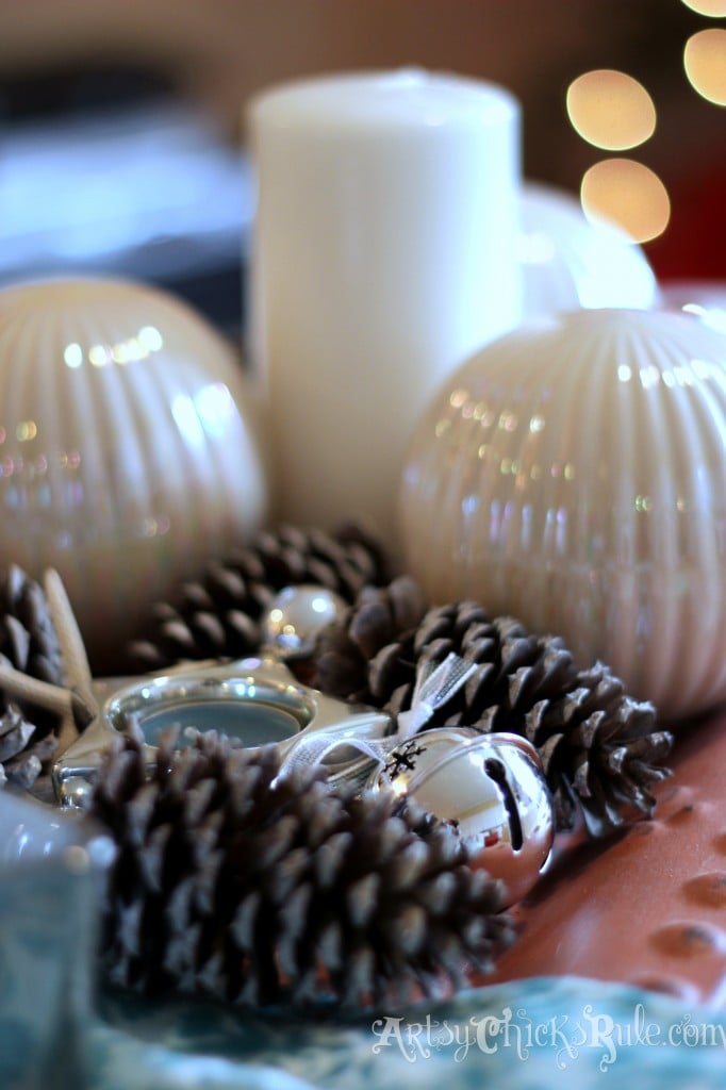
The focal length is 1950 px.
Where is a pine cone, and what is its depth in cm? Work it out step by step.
Location: (283, 884)
Edge pixels: (91, 812), (512, 937)
Apparent span = sqrt((512 - 91)^2 + (937 - 812)^2) = 439 px
Actual span ≈ 8.1 cm
Distance = focal length * actual span / apparent span = 1950 * 8.1 / 439 = 36.0 cm
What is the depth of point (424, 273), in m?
0.532
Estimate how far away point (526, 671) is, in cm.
42.1
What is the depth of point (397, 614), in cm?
45.2
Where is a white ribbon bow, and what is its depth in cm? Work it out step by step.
Location: (409, 722)
Edge pixels: (278, 774), (474, 670)
Apparent span = sqrt((474 - 278)^2 + (774 - 670)^2) = 222 px
Actual span ≈ 4.7 cm
Distance = focal length * actual span / apparent span = 1950 * 4.7 / 222 = 41.3 cm
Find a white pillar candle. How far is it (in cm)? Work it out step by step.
Location: (374, 269)
Edge pixels: (328, 528), (413, 70)
Apparent span = sqrt((413 - 328)^2 + (528 - 70)^2) = 466 px
Actual span ≈ 12.8 cm
Distance = focal length * actual span / apparent span = 1950 * 12.8 / 466 = 53.6 cm
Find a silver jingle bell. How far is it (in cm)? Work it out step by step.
Location: (480, 797)
Edge pixels: (410, 738), (547, 856)
Apparent span = sqrt((547 - 410)^2 + (856 - 738)^2) = 181 px
Actual span ≈ 3.6 cm
Distance = focal length * actual span / apparent span = 1950 * 3.6 / 181 = 38.8 cm
